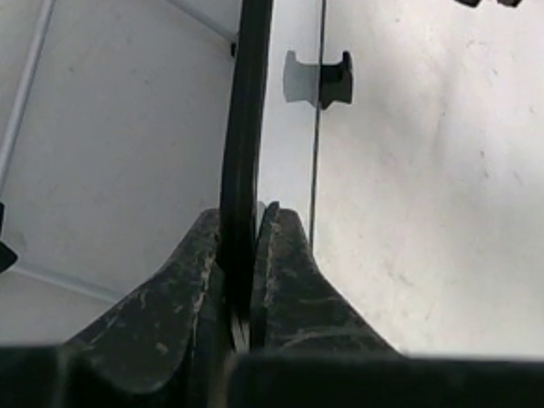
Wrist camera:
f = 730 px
For the spot at pixel (148, 353) and the spot at pixel (472, 163), whose distance to the camera is larger?
Options: the spot at pixel (148, 353) | the spot at pixel (472, 163)
=> the spot at pixel (472, 163)
The spot at pixel (13, 161) or the spot at pixel (181, 101), farther from camera?
Options: the spot at pixel (181, 101) | the spot at pixel (13, 161)
=> the spot at pixel (181, 101)
between the spot at pixel (64, 299) and the spot at pixel (392, 23) which is further from camera
Options: the spot at pixel (64, 299) | the spot at pixel (392, 23)
=> the spot at pixel (392, 23)
